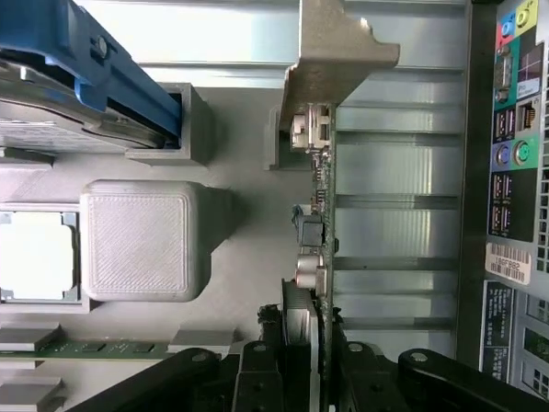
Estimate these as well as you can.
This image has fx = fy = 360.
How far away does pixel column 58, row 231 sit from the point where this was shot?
8.2 inches
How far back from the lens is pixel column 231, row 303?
8.9 inches
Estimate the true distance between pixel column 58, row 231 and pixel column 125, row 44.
4.7 inches
